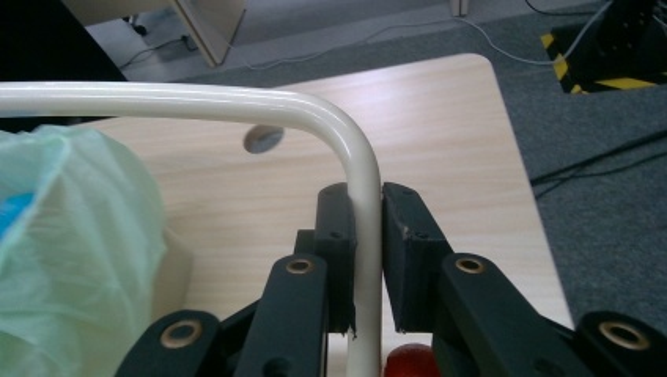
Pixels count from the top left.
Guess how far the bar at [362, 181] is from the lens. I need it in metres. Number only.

0.094

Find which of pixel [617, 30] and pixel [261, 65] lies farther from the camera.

pixel [261, 65]

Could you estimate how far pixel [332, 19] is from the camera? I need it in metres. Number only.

1.722

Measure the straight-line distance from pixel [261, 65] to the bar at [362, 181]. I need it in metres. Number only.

1.691

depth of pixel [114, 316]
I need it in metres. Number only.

0.190

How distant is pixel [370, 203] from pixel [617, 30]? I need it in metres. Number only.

1.403

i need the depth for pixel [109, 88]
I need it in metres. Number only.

0.110

